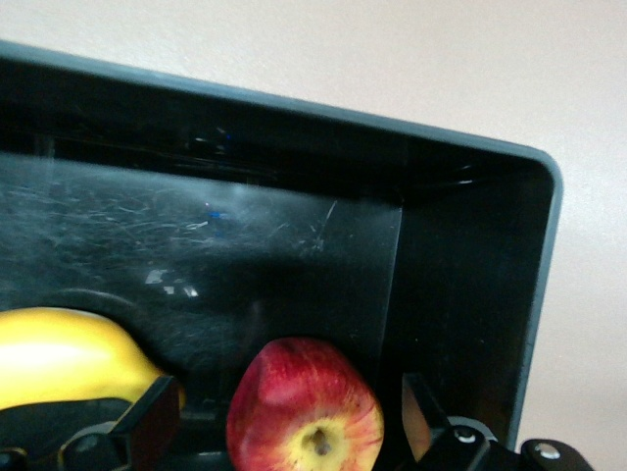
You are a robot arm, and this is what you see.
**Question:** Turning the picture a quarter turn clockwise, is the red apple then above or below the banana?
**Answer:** Below

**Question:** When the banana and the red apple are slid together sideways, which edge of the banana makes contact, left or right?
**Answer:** Right

